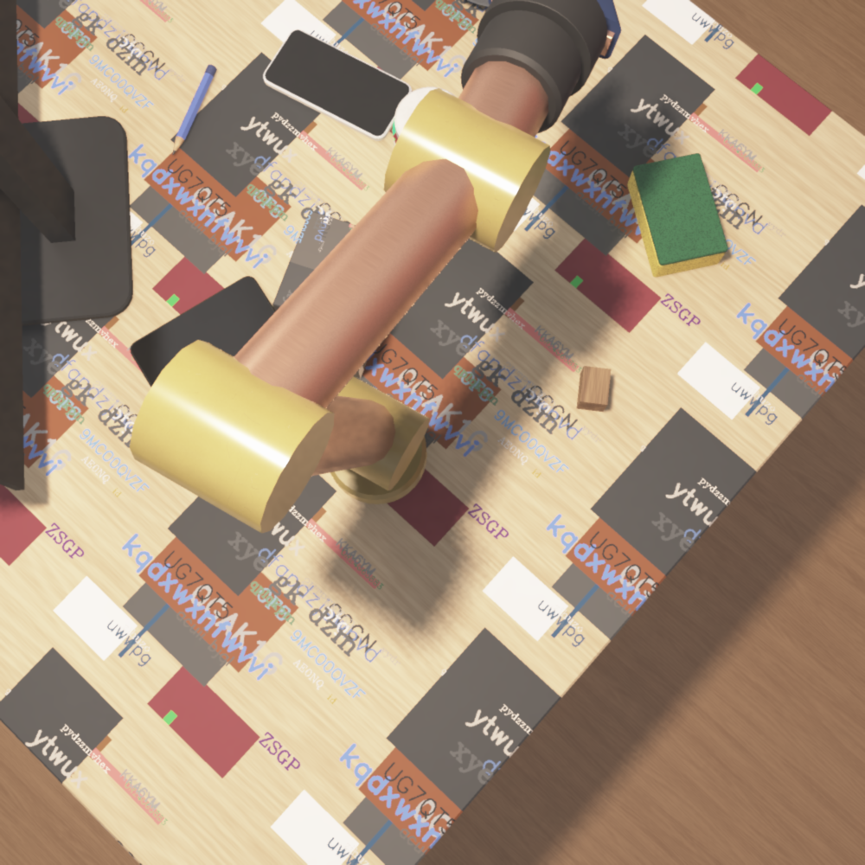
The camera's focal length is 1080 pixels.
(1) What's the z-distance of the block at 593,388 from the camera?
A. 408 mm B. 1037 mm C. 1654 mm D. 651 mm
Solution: B
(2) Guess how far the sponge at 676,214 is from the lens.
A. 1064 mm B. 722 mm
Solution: A
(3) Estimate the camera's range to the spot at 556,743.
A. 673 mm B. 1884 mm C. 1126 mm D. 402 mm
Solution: B
